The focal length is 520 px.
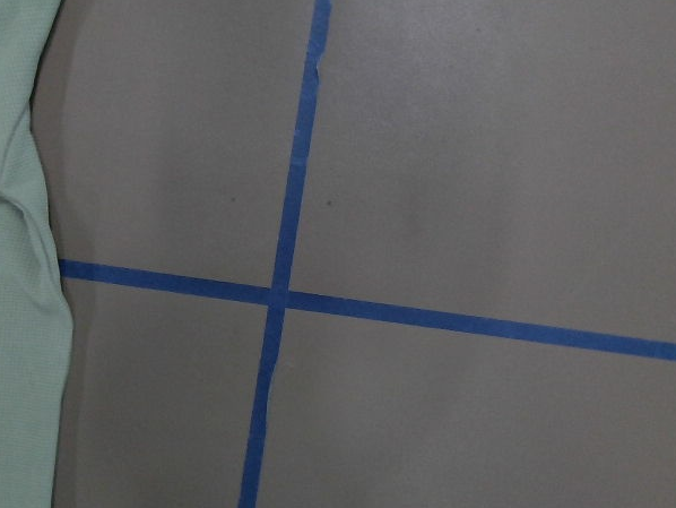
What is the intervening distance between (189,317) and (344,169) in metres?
0.12

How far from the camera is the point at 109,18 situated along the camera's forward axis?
297 millimetres

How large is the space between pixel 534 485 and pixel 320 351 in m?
0.14

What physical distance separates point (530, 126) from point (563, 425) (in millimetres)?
171

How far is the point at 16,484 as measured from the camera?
290 mm

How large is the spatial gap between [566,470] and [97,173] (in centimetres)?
31.5

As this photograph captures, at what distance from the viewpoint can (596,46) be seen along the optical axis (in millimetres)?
301

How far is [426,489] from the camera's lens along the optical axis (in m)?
0.30

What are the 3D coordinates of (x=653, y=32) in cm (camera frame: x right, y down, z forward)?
(18.2, -12.8, 30.2)

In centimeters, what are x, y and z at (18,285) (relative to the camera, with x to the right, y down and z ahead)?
(-17.9, 1.8, 29.1)

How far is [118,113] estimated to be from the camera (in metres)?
0.30

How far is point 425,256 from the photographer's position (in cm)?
29.7

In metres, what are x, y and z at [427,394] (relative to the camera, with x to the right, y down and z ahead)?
(0.051, 0.079, 0.296)

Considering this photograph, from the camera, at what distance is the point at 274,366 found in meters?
0.29

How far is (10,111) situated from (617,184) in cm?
34.7

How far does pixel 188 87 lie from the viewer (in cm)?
29.7

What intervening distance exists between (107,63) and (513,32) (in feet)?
0.76

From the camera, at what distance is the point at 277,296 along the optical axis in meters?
0.30
